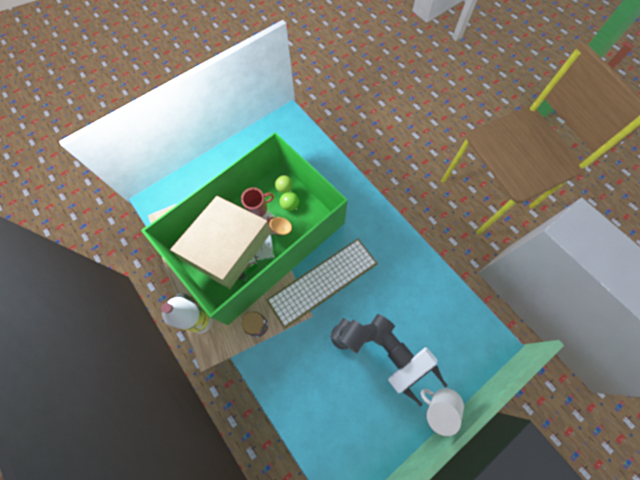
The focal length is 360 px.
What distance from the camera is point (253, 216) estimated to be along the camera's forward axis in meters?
1.255

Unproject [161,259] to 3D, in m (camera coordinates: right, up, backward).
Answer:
(-0.913, -0.109, -2.056)

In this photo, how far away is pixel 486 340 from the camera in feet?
4.264

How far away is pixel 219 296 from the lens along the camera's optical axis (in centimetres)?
136.6

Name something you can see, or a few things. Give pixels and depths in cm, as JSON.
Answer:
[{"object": "jar", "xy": [255, 324], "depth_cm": 122.6}, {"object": "mug", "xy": [444, 411], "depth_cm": 98.6}, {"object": "bowl", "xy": [280, 226], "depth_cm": 132.6}, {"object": "box", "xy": [222, 241], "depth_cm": 121.5}]

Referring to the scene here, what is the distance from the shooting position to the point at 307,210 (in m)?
1.481

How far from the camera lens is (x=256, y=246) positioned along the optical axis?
1.252m

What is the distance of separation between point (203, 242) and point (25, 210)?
1699mm

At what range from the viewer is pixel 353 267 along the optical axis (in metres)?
1.381

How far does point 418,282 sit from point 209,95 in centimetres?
107.7

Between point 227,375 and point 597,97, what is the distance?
83.89 inches

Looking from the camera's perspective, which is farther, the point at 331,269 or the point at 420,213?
the point at 420,213

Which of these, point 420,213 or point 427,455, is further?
point 420,213

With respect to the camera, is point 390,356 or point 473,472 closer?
point 390,356

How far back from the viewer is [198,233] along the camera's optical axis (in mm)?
1239

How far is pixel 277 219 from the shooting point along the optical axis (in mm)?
1322

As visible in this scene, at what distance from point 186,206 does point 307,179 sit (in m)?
0.470

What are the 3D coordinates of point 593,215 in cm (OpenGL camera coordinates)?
(108.2, 9.8, -139.8)
